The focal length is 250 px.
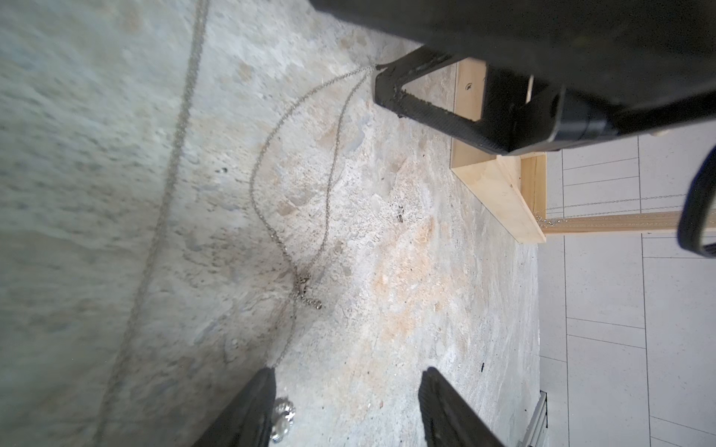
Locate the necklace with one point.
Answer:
(301, 286)

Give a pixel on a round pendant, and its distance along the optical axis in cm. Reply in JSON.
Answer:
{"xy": [282, 415], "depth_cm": 10.1}

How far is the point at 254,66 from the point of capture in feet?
0.315

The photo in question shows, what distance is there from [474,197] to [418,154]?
12.3 cm

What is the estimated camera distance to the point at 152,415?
0.072 meters

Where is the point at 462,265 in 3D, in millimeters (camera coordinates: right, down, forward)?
(112, 29, 243)

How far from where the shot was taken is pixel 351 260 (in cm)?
13.3

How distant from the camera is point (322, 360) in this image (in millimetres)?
117

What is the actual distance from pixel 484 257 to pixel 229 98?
296 mm

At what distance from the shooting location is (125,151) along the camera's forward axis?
0.070 metres

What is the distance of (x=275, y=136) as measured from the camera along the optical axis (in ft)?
0.335

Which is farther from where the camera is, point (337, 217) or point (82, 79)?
point (337, 217)

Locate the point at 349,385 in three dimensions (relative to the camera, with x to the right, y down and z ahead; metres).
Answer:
(0.001, 0.073, 0.130)

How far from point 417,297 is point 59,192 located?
17.8cm

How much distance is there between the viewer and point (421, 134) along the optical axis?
190mm

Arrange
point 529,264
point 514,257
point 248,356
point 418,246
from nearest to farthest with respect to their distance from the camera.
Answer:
point 248,356 → point 418,246 → point 514,257 → point 529,264

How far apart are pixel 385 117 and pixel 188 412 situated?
0.161 meters

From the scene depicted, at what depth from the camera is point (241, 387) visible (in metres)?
0.090

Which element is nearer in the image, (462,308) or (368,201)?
(368,201)
